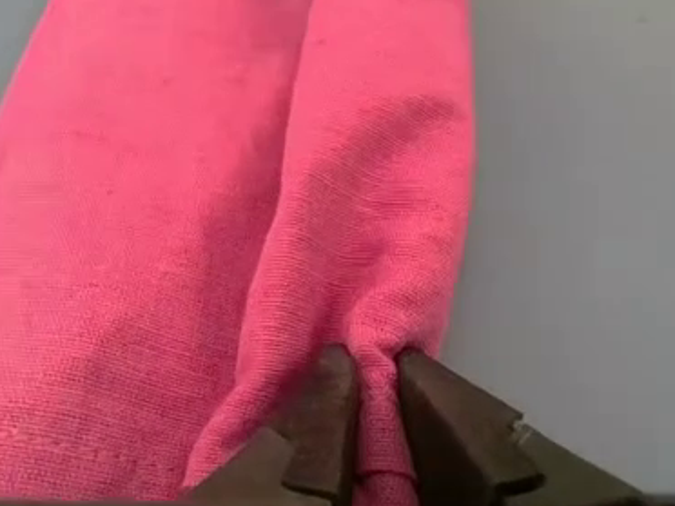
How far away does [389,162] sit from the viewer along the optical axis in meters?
0.12

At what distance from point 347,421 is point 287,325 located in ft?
0.10

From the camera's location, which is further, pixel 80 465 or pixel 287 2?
pixel 287 2

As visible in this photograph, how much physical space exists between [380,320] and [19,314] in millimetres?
69

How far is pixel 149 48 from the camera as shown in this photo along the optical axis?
0.15 metres

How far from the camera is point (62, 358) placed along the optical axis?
0.346 ft

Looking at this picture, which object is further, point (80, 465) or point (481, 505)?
point (80, 465)

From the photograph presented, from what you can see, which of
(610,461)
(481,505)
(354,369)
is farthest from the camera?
(610,461)

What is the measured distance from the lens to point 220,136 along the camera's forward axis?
5.47 inches

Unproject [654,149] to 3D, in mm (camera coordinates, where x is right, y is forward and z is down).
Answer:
(89, 169, -29)

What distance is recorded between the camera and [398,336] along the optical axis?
0.334ft

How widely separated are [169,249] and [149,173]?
2.0cm

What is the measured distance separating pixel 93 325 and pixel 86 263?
1.4cm

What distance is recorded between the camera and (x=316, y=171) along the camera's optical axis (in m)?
0.12

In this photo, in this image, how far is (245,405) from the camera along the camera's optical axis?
0.10 meters

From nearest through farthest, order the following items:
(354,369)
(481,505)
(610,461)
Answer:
(481,505), (354,369), (610,461)

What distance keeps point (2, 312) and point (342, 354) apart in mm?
67

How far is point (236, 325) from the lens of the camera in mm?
122

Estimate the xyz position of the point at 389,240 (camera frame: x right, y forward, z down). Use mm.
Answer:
(10, 114, -2)

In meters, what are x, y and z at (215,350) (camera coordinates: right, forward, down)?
(-0.025, 0.118, 0.020)

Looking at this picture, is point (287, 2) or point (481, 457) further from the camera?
point (287, 2)

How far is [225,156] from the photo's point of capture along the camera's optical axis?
0.14 m

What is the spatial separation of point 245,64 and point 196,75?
13 millimetres
